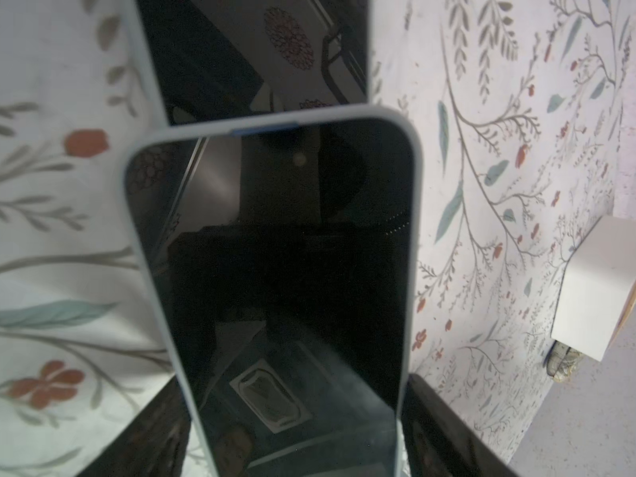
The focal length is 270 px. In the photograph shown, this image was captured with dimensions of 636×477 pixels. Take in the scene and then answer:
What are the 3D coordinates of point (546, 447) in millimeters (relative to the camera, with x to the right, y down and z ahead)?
(547, 469, 699)

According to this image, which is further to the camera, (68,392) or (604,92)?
(604,92)

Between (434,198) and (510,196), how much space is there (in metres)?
0.106

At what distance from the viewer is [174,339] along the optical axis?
74mm

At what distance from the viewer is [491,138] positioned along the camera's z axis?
0.599 ft

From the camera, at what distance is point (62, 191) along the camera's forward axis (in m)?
0.064

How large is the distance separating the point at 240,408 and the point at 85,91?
9.4 centimetres

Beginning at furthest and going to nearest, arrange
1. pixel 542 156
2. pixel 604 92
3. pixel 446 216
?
pixel 604 92
pixel 542 156
pixel 446 216

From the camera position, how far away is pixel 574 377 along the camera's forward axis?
0.718 m

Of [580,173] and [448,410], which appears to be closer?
[448,410]

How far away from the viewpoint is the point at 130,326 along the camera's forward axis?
0.084 meters

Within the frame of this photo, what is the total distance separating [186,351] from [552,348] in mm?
675

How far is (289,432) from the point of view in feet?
0.301

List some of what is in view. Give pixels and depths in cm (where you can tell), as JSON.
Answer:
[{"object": "cased phone", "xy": [275, 268]}, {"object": "white box", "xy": [598, 297], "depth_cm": 39.4}]

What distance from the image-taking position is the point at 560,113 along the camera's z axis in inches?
9.23

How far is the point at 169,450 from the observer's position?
72 mm

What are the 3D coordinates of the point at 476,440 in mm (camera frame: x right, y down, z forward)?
(39, 46, 70)

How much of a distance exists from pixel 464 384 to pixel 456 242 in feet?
0.624
